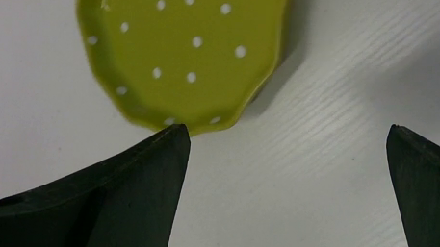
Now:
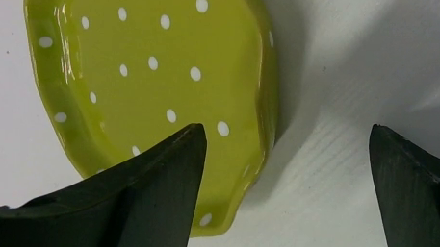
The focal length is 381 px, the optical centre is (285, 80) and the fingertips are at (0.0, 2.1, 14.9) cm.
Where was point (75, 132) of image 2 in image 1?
[103, 53]
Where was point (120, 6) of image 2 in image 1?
out of view
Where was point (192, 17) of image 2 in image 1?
out of view
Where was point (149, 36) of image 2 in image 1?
out of view
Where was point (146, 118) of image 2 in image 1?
[172, 45]
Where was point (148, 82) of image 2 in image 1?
[181, 14]
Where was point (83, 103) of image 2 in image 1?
[114, 31]
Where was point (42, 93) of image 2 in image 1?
[80, 19]
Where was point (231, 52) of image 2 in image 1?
out of view
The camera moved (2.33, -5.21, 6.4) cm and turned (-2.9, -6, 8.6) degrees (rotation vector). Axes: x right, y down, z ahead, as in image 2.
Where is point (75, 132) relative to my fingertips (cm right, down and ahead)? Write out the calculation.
In image 1: (103, 53)
Lens distortion: small
Corrected for the turn = (103, 53) rotated by (2.9, 6, -8.6) degrees = (146, 59)
Shift in y = 59 - 132 = -73 px
Pixels from centre = 59 - 80 = -21 px
Depth = (focal length * move down - pixels from centre * move ahead) / shift = (381 * (-5.21) - (-21) * 6.4) / (-73) = (-1985.01 - (-134.4)) / (-73) = -1850.61 / (-73) = 25.4 cm
Right of the camera = (x - centre x) * depth / focal length = (75 - 285) * 25.4 / 381 = -14.0 cm
Down from the camera = (y - centre y) * depth / focal length = (132 - 80) * 25.4 / 381 = 3.5 cm
Offset = (right, down, depth) - fingertips = (-14.0, 3.5, 25.4) - (0.0, 2.1, 14.9) = (-14.0, 1.4, 10.5) cm
Between the fingers? no
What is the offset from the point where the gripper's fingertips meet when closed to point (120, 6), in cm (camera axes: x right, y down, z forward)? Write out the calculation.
In image 1: out of view, so can't triangulate
Estimated depth: about 20.9 cm
Right of the camera = (x - centre x) * depth / focal length = (120 - 285) * 20.9 / 381 = -9.1 cm
Down from the camera = (y - centre y) * depth / focal length = (6 - 80) * 20.9 / 381 = -4.1 cm
Offset = (right, down, depth) - fingertips = (-9.1, -4.1, 20.9) - (0.0, 2.1, 14.9) = (-9.1, -6.2, 6.0) cm
Between the fingers? no
